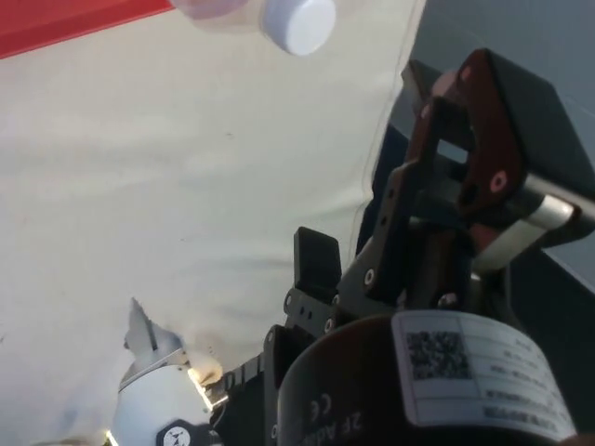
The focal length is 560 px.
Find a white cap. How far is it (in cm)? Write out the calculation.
Pixel: (298, 25)
Edge pixels: (263, 27), (333, 27)
Apparent size = 333 - 263 = 70 px
True size ≈ 3.3 cm
Distance from the camera = focal length · true size / apparent size = 560 · 3.3 / 70 = 26.4 cm
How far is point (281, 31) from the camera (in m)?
0.255
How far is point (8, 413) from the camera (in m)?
0.729
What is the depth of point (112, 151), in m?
0.543
